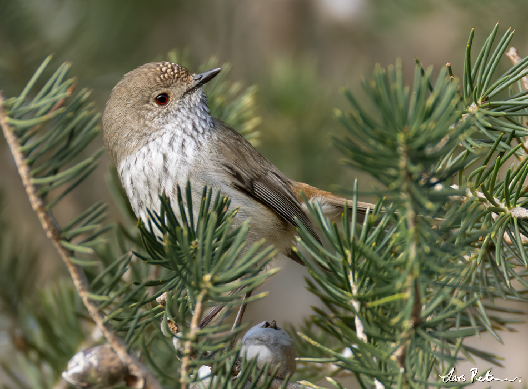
the depth at the small brown bird? Round it.
21cm
